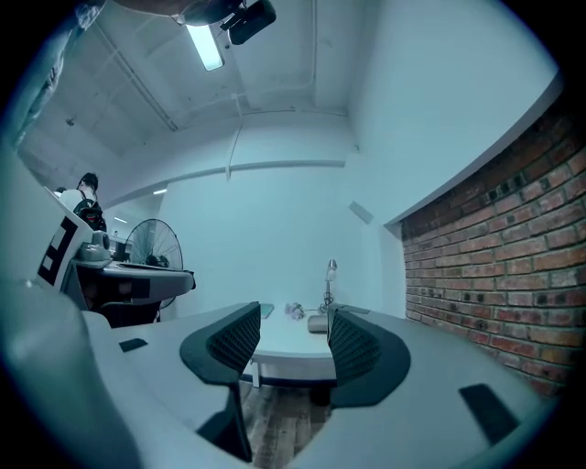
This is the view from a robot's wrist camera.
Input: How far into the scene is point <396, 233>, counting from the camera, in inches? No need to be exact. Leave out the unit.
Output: 37
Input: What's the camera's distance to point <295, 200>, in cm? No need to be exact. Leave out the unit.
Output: 124
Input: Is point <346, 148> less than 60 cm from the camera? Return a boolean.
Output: False
